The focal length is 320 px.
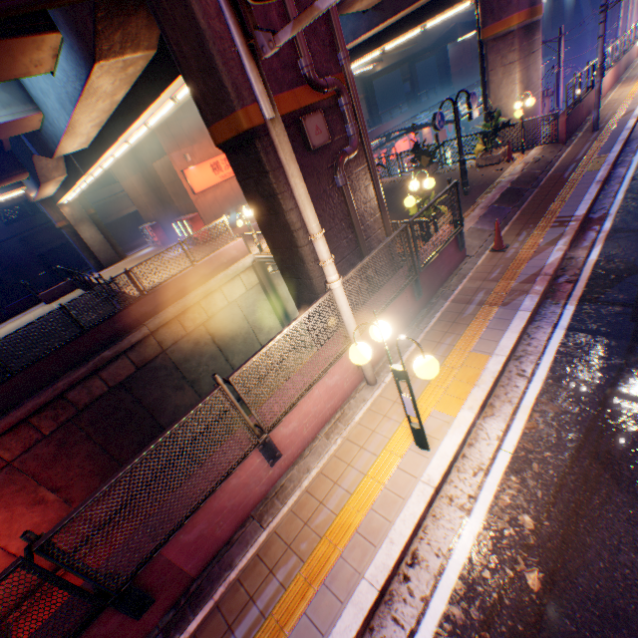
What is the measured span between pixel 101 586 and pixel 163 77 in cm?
978

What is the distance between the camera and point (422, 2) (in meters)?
13.9

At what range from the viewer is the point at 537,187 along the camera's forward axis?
1102 cm

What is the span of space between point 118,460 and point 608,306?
662 inches

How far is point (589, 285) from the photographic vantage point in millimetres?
6652

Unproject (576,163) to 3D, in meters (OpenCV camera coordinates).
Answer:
(9.30, -5.60, 11.52)

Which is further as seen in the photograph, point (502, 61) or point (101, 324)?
point (502, 61)

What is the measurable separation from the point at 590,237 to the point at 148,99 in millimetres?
12128

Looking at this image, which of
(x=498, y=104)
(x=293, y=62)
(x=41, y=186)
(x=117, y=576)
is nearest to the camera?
(x=117, y=576)

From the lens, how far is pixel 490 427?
4922mm

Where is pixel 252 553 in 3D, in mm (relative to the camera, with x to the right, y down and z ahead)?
(-925, 3274, 4449)

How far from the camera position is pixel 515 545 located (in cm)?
369

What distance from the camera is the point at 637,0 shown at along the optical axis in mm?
29578

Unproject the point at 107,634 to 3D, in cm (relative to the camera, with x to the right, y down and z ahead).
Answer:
(-246, 366, 370)

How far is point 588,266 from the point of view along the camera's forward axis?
714 cm

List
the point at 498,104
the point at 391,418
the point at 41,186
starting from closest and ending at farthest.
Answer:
1. the point at 391,418
2. the point at 498,104
3. the point at 41,186

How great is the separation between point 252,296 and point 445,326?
11.5m

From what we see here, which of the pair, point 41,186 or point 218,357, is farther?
point 41,186

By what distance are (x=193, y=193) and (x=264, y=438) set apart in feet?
69.5

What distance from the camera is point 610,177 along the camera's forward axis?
33.3 feet

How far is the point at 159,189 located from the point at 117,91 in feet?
56.4

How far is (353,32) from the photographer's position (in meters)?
15.9

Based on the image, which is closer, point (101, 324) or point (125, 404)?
point (101, 324)
